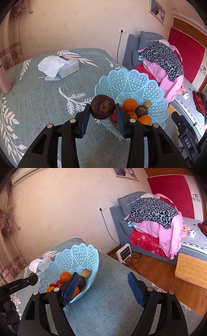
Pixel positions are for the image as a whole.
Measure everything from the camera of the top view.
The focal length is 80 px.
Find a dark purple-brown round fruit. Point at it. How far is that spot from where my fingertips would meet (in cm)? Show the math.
Where the fingertips would meet: pixel (102, 106), depth ≈ 13.1 cm
Dark purple-brown round fruit: pixel (103, 106), depth ≈ 11.4 cm
Ahead = object depth - fingertip depth = 11.4 - 13.1 = -1.7 cm
Right of the fingertips ≈ 0.1 cm
Down from the fingertips ≈ -0.3 cm
Total distance = sqrt(ahead^2 + right^2 + down^2) = sqrt((-1.7)^2 + 0.1^2 + (-0.3)^2) = 1.7 cm
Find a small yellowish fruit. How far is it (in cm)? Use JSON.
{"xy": [147, 104], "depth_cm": 20.3}
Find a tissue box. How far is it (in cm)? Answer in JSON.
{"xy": [67, 67], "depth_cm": 26.7}
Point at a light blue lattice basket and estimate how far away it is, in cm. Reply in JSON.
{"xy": [131, 83], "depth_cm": 26.1}
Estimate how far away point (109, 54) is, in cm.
130.3
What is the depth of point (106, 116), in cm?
11.4
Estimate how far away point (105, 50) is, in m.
1.209
